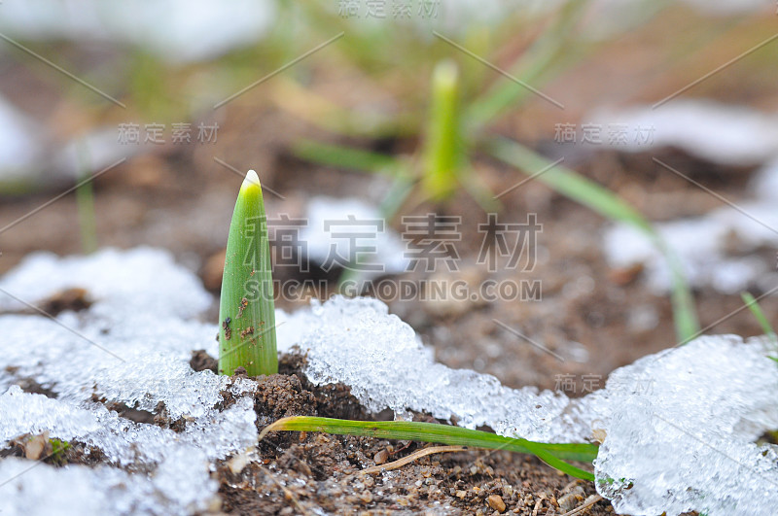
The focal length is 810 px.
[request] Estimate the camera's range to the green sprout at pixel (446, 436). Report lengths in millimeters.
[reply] 184
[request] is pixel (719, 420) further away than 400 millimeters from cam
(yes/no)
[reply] No
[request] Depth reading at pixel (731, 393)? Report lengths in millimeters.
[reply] 194
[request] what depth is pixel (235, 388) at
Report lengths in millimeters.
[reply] 184
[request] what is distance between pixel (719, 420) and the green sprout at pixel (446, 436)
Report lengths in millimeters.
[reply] 64
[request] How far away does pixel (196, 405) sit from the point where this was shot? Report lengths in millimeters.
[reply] 182
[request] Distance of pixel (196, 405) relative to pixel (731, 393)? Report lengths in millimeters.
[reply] 126
